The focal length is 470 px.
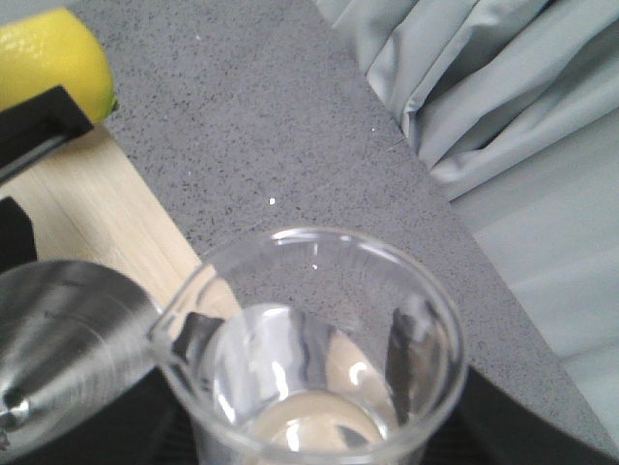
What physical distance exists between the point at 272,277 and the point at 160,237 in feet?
0.59

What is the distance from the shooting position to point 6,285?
10.7cm

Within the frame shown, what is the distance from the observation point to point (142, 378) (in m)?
0.09

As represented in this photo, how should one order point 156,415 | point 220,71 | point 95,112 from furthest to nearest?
point 220,71 → point 95,112 → point 156,415

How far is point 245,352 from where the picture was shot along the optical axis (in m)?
0.10

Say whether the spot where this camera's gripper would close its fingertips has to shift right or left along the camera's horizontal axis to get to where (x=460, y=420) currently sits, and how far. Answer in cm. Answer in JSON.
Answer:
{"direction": "right", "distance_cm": 2.2}

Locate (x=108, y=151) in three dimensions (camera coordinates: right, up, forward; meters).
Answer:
(-0.113, 0.039, 0.264)

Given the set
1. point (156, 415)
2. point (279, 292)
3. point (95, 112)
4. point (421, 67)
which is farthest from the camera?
point (421, 67)

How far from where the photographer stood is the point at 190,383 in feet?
0.28

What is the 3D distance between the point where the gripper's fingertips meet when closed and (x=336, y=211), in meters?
0.28

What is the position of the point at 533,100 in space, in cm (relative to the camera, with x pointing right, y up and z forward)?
(20.9, 11.6, 45.3)

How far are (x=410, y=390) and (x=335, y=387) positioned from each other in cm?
1.6

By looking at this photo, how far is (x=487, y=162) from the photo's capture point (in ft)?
1.56

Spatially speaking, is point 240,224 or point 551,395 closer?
point 240,224

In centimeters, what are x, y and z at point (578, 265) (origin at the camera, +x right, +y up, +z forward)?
(26.8, -4.4, 48.1)

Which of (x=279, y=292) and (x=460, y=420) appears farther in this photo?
(x=279, y=292)

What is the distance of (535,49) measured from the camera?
1.347 feet

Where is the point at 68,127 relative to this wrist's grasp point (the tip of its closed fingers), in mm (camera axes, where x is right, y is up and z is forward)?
(-88, 66, 53)

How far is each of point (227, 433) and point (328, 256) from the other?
1.72 inches

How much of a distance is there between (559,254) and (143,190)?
420 millimetres

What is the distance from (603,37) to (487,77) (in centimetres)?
9.3

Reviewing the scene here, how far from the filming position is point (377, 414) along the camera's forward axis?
0.09m

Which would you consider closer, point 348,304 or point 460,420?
point 460,420

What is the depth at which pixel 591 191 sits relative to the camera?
1.540 feet

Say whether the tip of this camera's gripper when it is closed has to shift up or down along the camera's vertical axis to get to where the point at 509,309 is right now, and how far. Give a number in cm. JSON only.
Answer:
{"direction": "down", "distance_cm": 6.0}

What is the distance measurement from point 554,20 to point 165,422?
0.44 meters

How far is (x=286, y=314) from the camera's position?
0.10 metres
